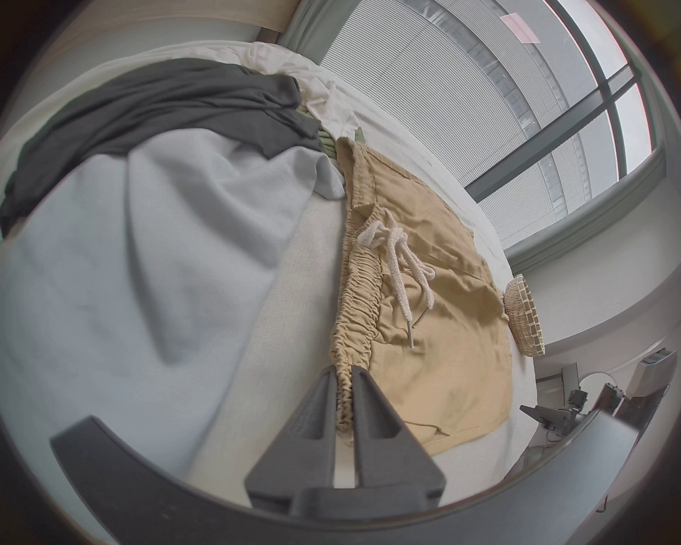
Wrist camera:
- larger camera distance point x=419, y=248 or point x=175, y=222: point x=419, y=248
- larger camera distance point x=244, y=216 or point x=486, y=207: point x=486, y=207
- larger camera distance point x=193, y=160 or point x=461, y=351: point x=461, y=351
